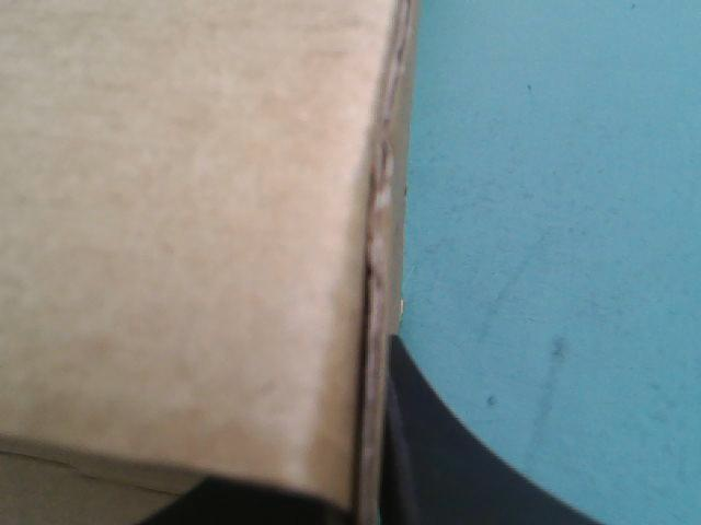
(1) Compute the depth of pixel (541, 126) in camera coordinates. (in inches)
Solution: It's about 10.0 in away.
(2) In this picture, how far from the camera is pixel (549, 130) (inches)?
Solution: Roughly 10.0 in from the viewpoint.
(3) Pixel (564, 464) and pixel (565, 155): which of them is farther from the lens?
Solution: Looks like pixel (565, 155).
